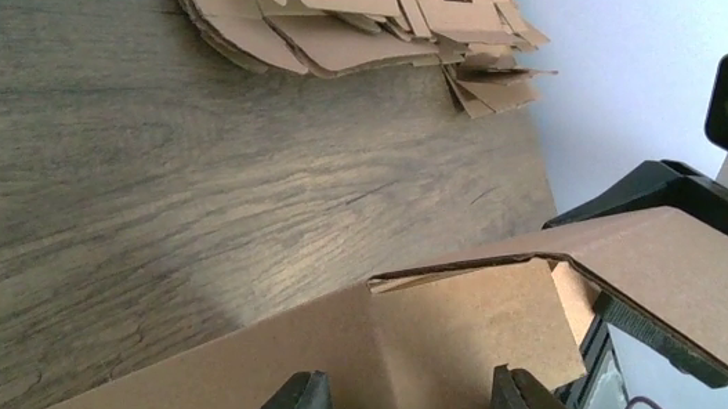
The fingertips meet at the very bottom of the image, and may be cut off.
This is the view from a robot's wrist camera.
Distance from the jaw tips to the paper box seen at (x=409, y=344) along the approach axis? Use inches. 0.5
